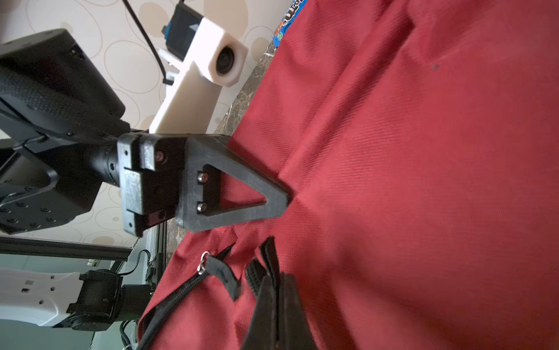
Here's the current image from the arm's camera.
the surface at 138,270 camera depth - 61 centimetres
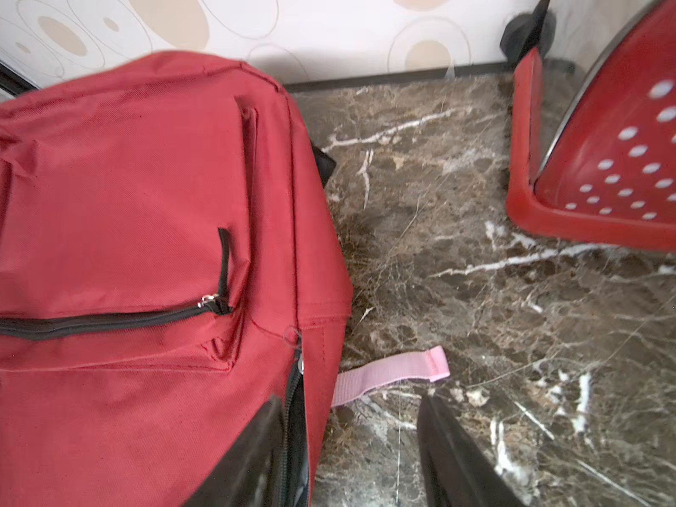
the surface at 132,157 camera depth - 24 centimetres
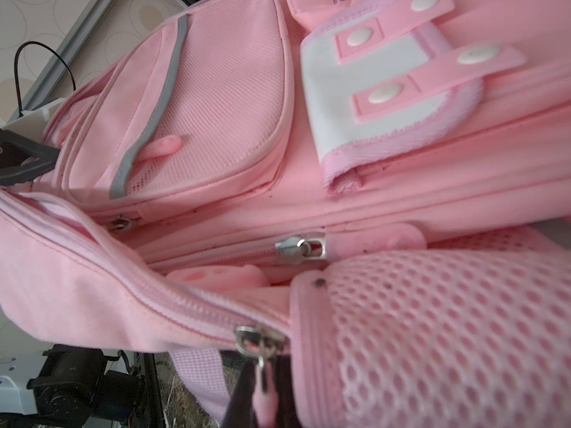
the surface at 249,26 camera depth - 20 centimetres
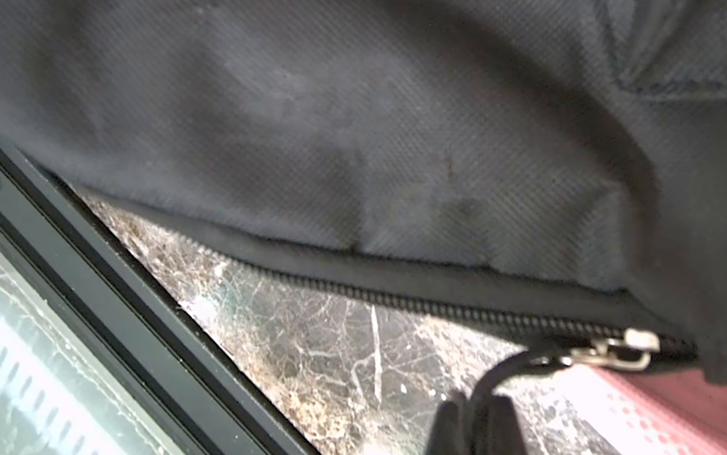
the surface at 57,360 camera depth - 33 centimetres
